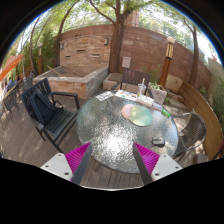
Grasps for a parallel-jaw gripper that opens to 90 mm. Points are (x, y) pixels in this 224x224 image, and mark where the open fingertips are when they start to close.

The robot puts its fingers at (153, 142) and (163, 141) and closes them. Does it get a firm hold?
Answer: No

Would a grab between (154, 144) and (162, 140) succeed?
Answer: No

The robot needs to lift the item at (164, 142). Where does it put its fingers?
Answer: [[154, 147], [155, 136]]

